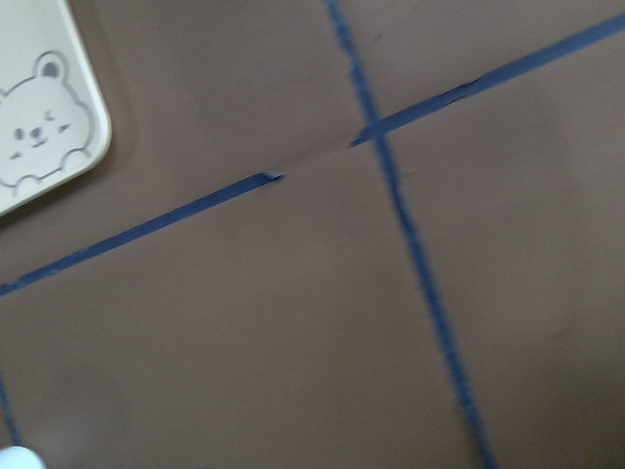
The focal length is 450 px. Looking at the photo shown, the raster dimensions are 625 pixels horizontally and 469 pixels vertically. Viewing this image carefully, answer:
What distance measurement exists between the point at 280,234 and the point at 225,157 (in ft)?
0.241

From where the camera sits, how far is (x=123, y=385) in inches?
15.00

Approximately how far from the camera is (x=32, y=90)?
38.4 centimetres

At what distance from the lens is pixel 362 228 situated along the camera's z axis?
0.321 m

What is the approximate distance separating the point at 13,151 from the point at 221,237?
0.209m

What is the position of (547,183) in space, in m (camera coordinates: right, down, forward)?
(0.150, -0.032, 0.289)

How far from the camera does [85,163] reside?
0.368 m

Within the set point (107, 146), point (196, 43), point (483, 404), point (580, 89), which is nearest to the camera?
point (580, 89)

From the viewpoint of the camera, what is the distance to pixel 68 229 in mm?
386

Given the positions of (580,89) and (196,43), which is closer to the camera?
(580,89)

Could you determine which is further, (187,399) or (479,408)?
(187,399)

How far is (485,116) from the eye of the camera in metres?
0.296

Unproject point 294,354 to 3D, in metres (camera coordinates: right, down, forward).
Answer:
(-0.015, 0.091, 0.340)

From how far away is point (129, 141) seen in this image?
365mm

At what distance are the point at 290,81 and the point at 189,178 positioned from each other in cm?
10.8

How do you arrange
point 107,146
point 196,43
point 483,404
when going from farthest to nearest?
point 107,146, point 196,43, point 483,404

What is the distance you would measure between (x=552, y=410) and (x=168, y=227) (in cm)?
30.6

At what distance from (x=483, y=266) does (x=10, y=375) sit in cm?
42.1

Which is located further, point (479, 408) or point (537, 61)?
point (479, 408)

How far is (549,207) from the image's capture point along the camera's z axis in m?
0.290

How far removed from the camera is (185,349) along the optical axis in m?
0.364

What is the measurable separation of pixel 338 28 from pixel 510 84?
12.2 centimetres

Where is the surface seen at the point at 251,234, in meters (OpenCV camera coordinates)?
(-0.047, 0.001, 0.343)
